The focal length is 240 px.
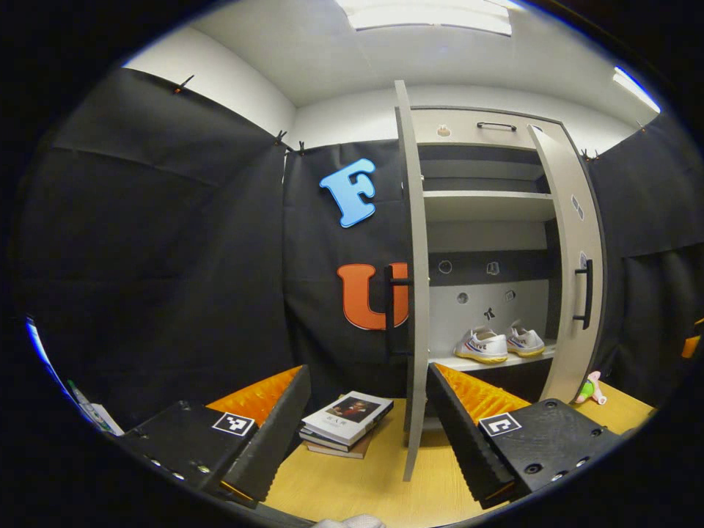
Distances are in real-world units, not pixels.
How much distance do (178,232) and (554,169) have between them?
102.9 centimetres

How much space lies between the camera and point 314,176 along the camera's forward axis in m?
1.041

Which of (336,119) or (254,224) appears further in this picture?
(336,119)

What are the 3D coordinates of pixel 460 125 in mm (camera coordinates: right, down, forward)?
(260, -401, 448)

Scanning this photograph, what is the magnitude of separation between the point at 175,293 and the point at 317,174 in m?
0.840

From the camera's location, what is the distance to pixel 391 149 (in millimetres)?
998

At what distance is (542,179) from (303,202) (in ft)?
3.233

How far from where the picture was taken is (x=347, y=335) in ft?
3.084

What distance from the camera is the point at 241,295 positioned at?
2.623 feet

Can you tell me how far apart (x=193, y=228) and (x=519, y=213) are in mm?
1034

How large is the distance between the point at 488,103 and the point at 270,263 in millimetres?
1802

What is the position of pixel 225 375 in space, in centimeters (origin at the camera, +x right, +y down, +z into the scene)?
(-46.8, 44.8, 66.6)

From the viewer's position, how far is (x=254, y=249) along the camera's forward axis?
2.857ft

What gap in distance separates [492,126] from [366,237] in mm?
685

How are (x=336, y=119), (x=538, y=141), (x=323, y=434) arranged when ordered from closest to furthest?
(x=538, y=141) → (x=323, y=434) → (x=336, y=119)

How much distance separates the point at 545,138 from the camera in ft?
1.136

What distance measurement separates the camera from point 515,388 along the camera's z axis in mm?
546

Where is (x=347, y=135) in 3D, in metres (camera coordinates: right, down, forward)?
(-0.056, -0.988, 1.371)

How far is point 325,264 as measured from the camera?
0.987 meters

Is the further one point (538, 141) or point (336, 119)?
point (336, 119)

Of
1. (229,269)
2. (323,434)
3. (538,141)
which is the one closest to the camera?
(538,141)

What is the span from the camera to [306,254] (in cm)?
100.2
